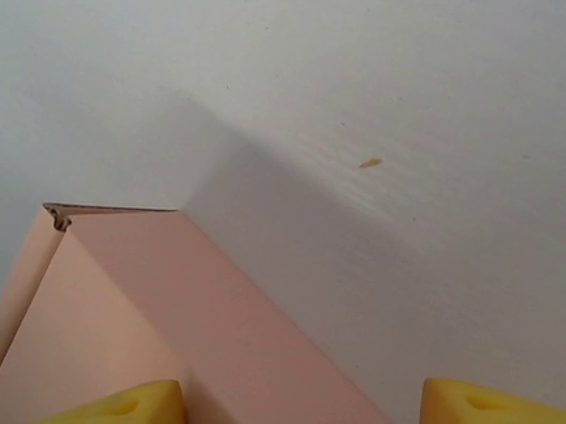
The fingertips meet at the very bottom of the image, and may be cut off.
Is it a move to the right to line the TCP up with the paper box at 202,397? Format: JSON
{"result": false}
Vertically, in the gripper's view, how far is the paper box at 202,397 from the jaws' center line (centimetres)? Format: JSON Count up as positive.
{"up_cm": 0.6}
